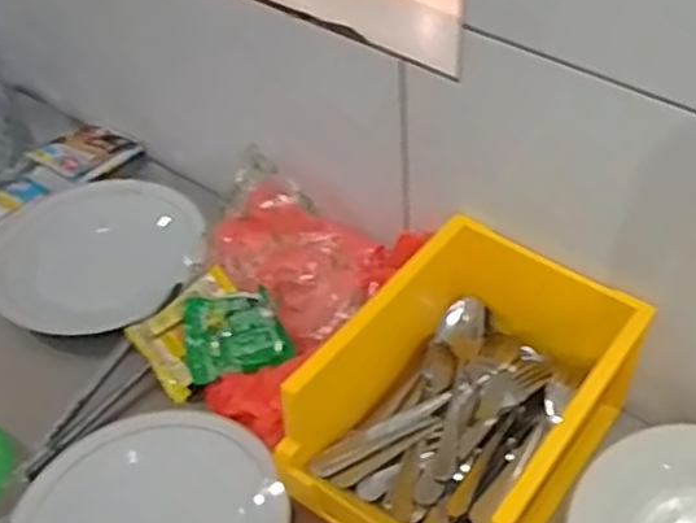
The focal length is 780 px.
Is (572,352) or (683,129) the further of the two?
(572,352)

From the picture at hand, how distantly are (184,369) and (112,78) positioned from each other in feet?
1.837

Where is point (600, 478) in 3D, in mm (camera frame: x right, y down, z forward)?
(212, 182, 621)

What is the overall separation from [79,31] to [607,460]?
0.909 meters

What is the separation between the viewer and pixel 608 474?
0.621 m

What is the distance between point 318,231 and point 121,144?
1.158ft

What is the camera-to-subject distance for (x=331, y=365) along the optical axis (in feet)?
1.991

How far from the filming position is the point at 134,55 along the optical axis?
1140mm

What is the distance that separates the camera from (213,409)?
28.83 inches

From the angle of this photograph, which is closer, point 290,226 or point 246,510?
point 246,510

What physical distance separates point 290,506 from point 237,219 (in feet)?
1.063

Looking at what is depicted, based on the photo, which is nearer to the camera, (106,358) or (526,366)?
(526,366)

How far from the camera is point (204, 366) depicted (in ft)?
2.494

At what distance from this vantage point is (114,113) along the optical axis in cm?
116.5

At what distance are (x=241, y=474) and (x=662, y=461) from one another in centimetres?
35.8

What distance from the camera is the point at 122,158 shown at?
102.8 centimetres

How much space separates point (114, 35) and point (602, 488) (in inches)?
34.67

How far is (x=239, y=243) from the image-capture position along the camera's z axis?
0.837 m

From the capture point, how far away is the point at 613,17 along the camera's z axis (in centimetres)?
51.4

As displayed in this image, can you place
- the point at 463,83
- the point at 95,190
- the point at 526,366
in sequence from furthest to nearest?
the point at 95,190 → the point at 526,366 → the point at 463,83

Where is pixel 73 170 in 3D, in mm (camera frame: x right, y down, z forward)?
(-324, -105, 999)

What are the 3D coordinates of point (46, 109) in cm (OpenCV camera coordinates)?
(-39.6, -19.8, 112.2)

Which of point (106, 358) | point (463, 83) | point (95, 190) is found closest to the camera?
point (463, 83)
